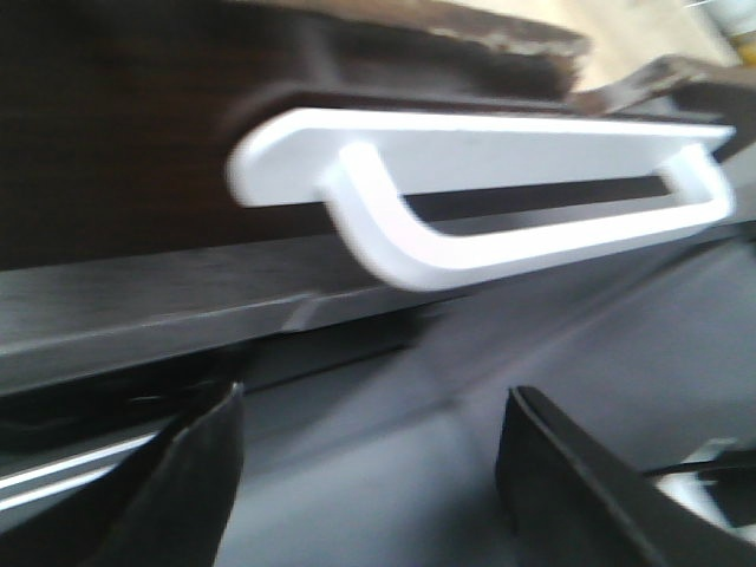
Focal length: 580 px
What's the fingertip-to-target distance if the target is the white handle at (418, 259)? 3.4 cm
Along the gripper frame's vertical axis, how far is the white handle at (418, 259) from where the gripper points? up by 3.2 cm
